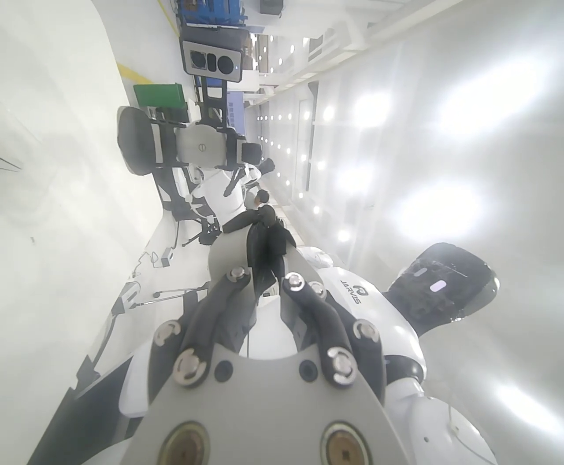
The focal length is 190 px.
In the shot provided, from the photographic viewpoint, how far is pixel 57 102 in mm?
349

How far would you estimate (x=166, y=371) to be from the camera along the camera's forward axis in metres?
0.06

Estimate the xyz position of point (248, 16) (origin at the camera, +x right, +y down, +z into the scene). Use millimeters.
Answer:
(-496, -4706, 4325)

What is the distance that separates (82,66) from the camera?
42.0cm

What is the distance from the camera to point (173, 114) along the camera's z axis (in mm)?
2140

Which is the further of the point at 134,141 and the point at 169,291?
the point at 169,291

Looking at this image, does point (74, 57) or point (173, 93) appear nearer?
point (74, 57)

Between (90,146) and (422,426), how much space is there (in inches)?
31.22

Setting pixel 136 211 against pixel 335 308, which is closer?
pixel 335 308

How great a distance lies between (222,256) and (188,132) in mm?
188

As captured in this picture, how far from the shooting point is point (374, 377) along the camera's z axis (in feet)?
0.20

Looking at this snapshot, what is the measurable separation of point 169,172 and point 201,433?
252.4 centimetres

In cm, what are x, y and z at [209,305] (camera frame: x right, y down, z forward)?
(-2.4, 2.9, 7.5)

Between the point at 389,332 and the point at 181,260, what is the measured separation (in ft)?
9.61

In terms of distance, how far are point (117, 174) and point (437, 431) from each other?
0.81 metres

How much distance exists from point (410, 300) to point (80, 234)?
2.472 feet

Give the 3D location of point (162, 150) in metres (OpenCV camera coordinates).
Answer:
(-0.119, -0.088, 0.214)

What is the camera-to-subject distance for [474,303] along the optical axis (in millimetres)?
473

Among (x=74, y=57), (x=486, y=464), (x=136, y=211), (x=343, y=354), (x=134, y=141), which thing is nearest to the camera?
(x=343, y=354)

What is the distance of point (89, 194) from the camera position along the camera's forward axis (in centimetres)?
40.2

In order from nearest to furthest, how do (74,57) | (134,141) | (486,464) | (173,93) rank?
(134,141), (486,464), (74,57), (173,93)

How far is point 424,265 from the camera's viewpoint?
53.6 centimetres

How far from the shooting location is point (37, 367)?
0.875 ft
